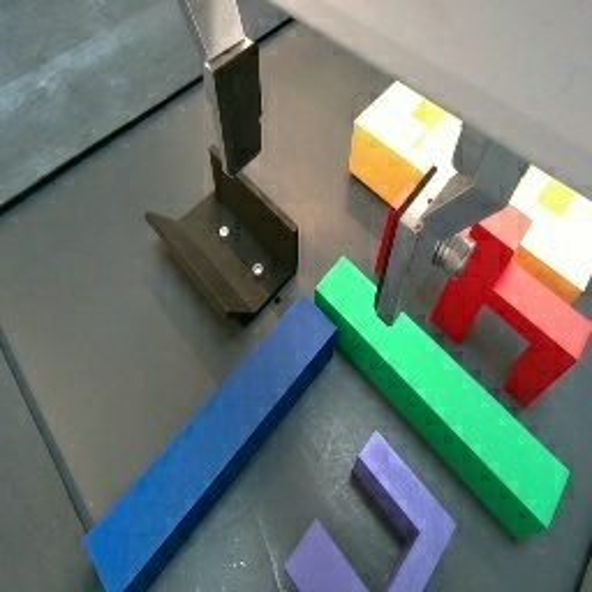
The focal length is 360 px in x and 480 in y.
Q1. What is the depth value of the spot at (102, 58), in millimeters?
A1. Approximately 506 mm

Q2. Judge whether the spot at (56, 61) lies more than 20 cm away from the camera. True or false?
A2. True

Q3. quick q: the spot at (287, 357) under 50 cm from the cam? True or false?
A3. True

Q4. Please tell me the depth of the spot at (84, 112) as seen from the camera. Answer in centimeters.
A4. Approximately 45.4 cm

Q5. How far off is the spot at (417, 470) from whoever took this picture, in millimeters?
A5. Approximately 276 mm

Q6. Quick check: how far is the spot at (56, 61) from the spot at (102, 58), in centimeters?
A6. Approximately 6.5 cm

